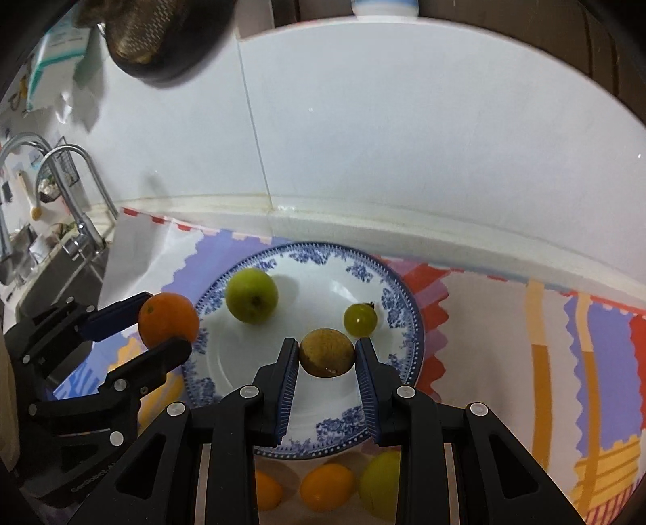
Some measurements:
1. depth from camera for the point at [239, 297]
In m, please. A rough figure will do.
About 0.20 meters.
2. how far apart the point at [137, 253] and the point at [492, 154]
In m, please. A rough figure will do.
The distance is about 0.46 meters.
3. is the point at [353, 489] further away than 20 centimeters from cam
no
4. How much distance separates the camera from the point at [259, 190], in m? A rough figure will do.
The point at [259, 190] sits about 0.28 meters away.
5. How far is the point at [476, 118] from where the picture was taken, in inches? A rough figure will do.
Roughly 6 inches from the viewpoint.
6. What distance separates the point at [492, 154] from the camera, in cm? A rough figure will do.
Its depth is about 16 centimeters.
